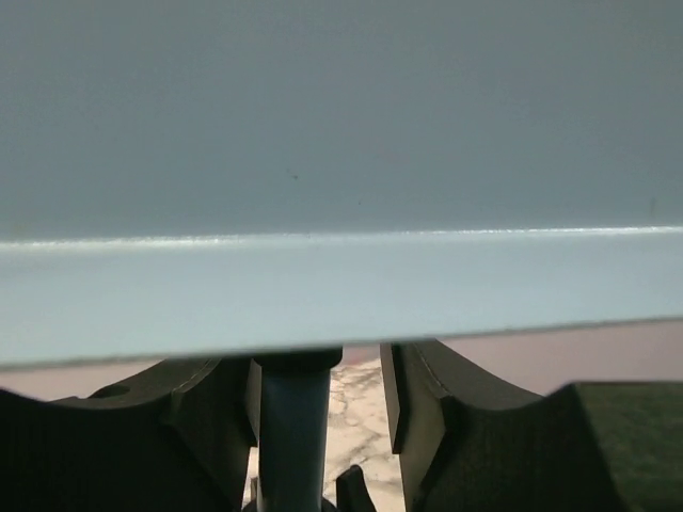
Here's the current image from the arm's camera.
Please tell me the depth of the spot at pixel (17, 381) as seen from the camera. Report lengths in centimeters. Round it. Around 55cm
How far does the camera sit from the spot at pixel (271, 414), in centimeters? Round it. Around 11cm
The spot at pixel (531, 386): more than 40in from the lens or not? No
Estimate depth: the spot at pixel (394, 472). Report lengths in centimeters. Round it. Around 58cm
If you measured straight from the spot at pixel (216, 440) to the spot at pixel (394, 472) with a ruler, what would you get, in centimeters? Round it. Around 57cm
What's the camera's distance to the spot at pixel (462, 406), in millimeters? Around 60mm
